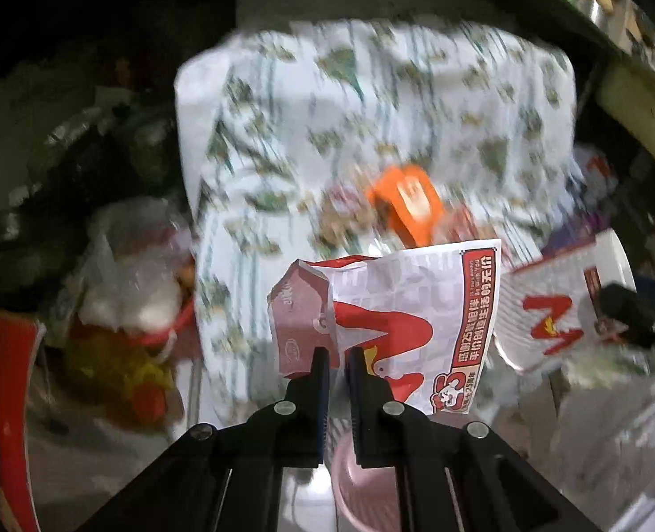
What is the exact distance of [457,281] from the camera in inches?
4.52

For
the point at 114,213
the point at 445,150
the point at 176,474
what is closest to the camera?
the point at 176,474

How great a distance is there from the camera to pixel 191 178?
358 mm

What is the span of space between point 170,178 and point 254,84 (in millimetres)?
202

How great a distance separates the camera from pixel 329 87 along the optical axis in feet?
1.109

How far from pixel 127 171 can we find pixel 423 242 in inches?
18.43

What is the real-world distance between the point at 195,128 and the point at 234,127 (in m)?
0.056

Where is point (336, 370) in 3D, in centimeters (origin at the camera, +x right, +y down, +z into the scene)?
(0.4, 4.6, 11.5)

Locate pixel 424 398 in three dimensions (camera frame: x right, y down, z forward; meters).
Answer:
(0.058, 0.079, 0.142)

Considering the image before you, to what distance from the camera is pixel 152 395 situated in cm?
37.7

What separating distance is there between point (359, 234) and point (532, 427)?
1.976 ft

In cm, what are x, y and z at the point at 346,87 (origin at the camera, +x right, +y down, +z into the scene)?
(2.6, -27.0, 34.7)

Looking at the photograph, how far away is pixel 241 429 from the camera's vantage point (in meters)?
0.068

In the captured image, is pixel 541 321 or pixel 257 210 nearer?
pixel 541 321

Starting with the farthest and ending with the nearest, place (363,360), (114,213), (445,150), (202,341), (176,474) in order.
(445,150), (114,213), (202,341), (363,360), (176,474)

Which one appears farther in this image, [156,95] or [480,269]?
[156,95]

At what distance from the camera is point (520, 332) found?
0.443 ft

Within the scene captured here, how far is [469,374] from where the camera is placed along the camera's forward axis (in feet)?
0.445

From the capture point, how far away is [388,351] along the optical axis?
0.417 ft

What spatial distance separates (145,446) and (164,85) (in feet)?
2.044

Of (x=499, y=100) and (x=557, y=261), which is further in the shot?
(x=499, y=100)

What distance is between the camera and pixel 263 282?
0.323 m

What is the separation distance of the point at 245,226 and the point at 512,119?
17.78 inches
